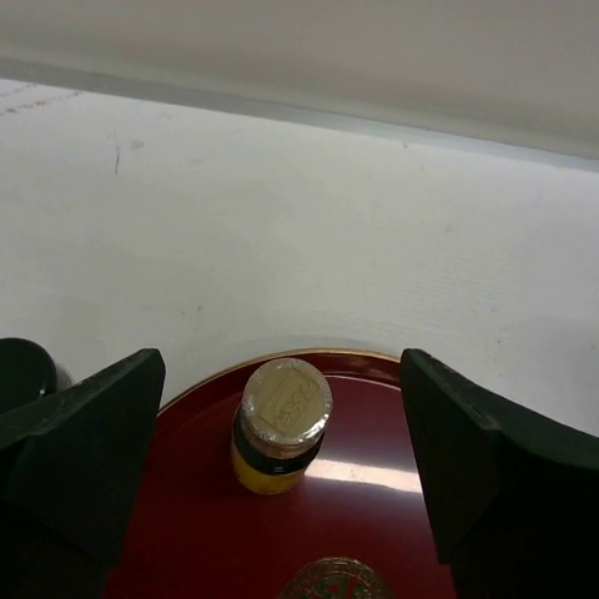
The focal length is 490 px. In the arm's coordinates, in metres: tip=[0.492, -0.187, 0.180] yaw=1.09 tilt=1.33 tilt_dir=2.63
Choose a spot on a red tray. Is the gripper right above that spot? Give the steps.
Red tray: at (194, 501)
Where the gripper would land: (277, 367)
Error right in the picture ≈ -0.030 m
Error up in the picture ≈ -0.030 m
Picture right, in the arm's axes = (cos(yaw), sin(yaw)) = (cos(1.09), sin(1.09)) = (0.462, 0.887)
Picture up, in the arm's axes = (-sin(yaw), cos(yaw)) = (-0.887, 0.462)
Move = error right * picture right + error up * picture up = -0.030 * (0.462, 0.887) + (-0.030) * (-0.887, 0.462) = (0.013, -0.040) m
New position = tip + move = (0.492, -0.187) + (0.013, -0.040) = (0.505, -0.227) m
Distance to move = sqrt(0.013^2 + (-0.040)^2) = 0.042 m
Lined up (within 0.02 m)? 0.042 >= 0.02, so no
